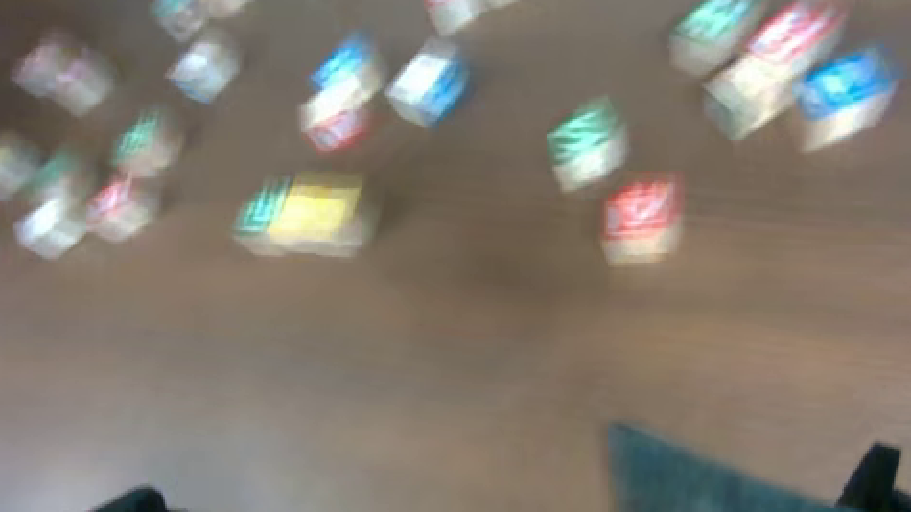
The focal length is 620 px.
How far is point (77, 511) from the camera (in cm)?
44.6
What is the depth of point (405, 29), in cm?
53.8
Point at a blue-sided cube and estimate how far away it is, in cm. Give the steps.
Position in the image: (428, 89)
Edge pixels: (409, 65), (454, 104)
Apparent span = √((454 − 409)² + (104 − 65)²) = 60 px
Actual span ≈ 4.4 cm
Depth = focal length × actual span ÷ apparent span = 620 × 4.4 ÷ 60 = 45.5 cm
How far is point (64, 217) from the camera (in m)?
0.547
